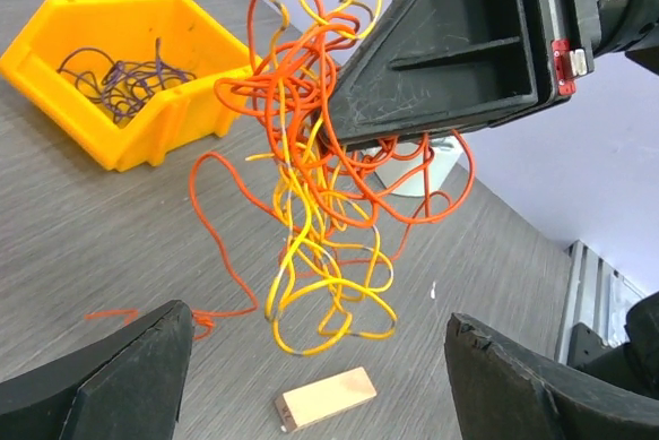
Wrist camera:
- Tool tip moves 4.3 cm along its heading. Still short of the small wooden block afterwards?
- yes
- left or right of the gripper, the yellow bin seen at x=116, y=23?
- left
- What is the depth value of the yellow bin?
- about 41.8 cm
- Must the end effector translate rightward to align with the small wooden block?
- yes
